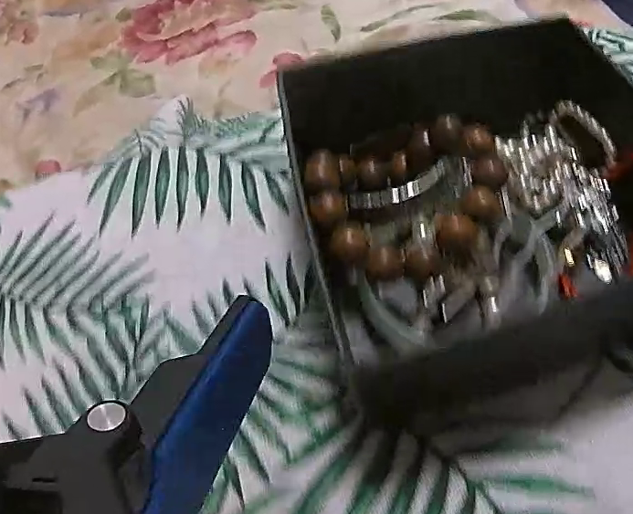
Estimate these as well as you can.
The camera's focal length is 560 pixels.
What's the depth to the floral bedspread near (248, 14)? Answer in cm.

93.0

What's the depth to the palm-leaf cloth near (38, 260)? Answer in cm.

25.1

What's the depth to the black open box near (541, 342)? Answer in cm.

15.1

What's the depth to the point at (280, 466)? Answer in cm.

18.1

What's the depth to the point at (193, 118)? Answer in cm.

67.1

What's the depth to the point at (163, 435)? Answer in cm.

8.4

